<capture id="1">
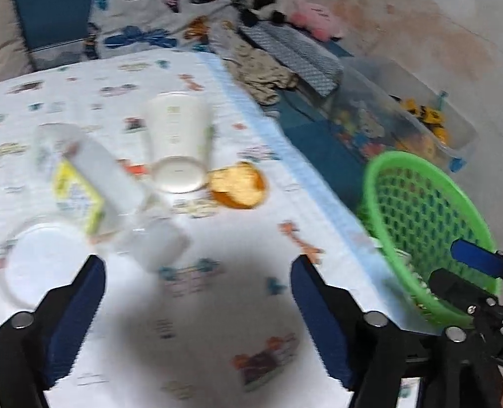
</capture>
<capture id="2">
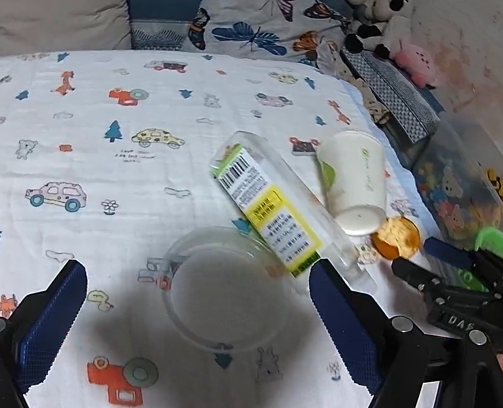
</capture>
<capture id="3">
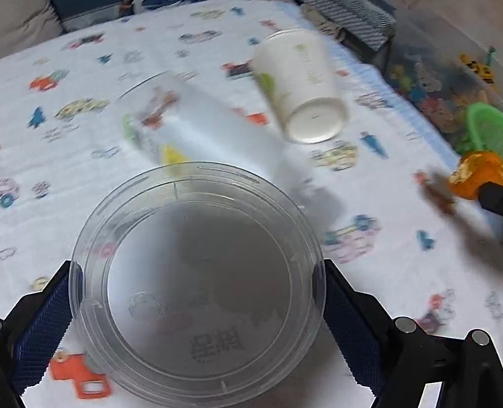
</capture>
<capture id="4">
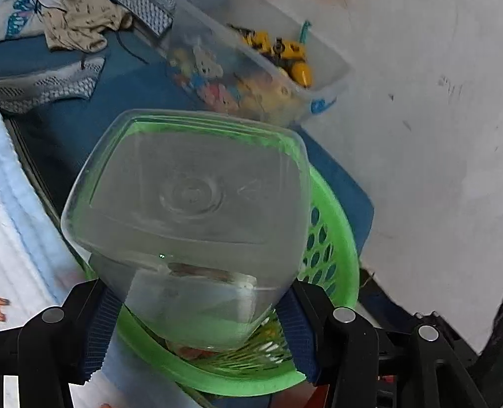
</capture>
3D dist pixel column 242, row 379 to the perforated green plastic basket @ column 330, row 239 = 190mm
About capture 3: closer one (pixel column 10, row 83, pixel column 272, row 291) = pixel column 272, row 291
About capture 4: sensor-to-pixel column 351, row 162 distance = 899mm
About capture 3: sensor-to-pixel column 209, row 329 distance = 106mm
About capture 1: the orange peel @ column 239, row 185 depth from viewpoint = 284mm
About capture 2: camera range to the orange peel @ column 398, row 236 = 282mm
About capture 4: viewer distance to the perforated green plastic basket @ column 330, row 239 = 337mm
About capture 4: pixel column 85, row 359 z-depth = 61mm
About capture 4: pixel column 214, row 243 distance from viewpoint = 74mm
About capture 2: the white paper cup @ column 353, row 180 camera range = 263mm
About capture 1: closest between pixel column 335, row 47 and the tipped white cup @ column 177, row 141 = the tipped white cup @ column 177, row 141
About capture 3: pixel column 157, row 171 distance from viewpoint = 121mm
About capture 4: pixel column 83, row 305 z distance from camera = 77mm
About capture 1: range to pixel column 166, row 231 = 207mm
